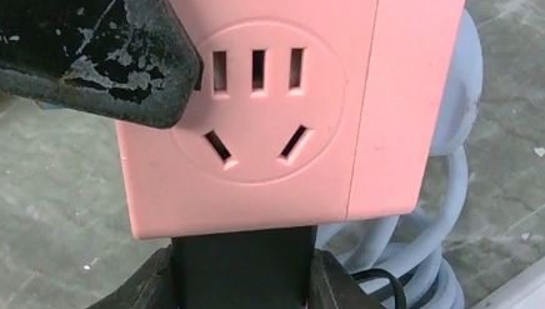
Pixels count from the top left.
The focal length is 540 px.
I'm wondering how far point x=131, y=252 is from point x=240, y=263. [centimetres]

11.6 centimeters.

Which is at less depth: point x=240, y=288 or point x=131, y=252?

Point x=240, y=288.

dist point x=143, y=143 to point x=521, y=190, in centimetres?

17.6 centimeters.

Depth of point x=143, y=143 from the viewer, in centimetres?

9.5 centimeters.

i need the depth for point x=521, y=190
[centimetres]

21.9 centimeters.

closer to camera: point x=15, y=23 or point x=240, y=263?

Point x=15, y=23.

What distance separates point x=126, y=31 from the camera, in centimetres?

7.5 centimeters.

